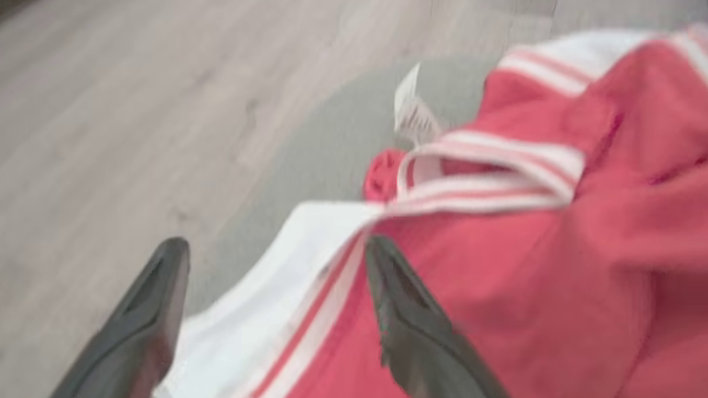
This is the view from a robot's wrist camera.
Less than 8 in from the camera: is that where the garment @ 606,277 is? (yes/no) Yes
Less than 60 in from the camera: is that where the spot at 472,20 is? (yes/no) Yes
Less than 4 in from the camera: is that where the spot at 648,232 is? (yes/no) No
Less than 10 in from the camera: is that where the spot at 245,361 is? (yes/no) Yes
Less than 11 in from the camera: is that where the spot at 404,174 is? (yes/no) Yes
